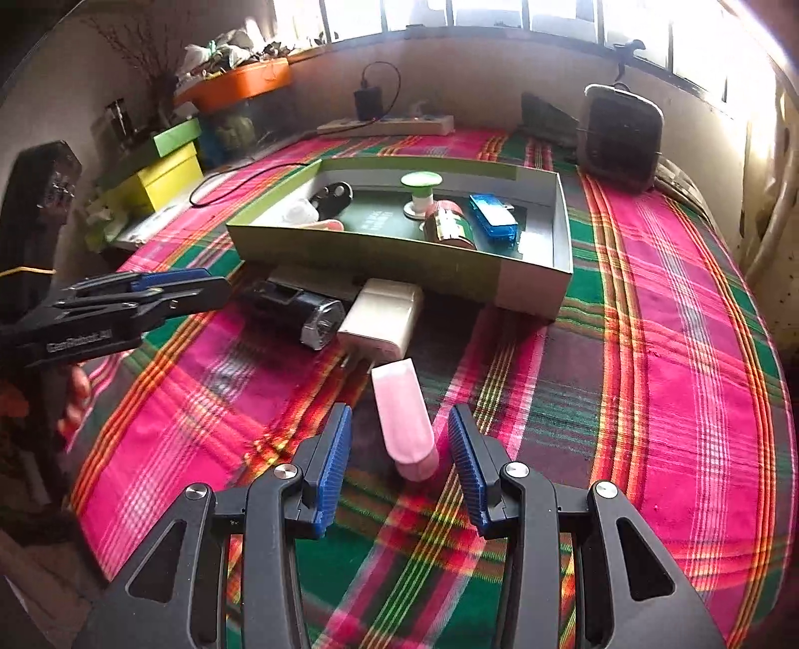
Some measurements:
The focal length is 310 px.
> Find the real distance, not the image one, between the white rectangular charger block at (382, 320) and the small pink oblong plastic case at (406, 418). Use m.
0.053
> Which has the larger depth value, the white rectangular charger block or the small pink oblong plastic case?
white rectangular charger block
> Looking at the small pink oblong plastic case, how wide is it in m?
0.018
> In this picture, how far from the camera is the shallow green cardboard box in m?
0.163
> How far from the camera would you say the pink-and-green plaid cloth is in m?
0.137
